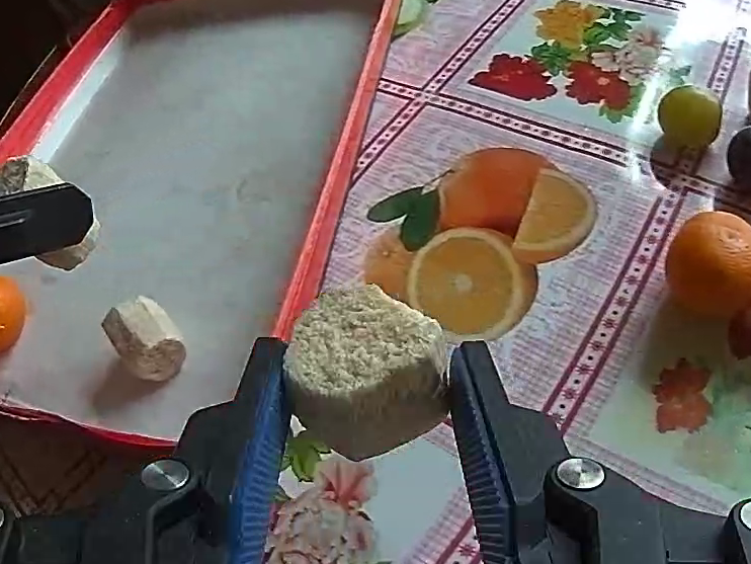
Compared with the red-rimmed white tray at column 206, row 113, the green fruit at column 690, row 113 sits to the right in the photo.
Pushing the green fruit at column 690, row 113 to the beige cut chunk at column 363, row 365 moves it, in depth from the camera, closer
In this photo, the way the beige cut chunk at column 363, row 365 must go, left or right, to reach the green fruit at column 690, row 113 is right.
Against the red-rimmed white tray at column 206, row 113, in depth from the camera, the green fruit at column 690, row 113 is closer.
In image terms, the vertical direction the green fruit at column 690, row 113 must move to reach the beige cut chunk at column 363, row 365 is down.
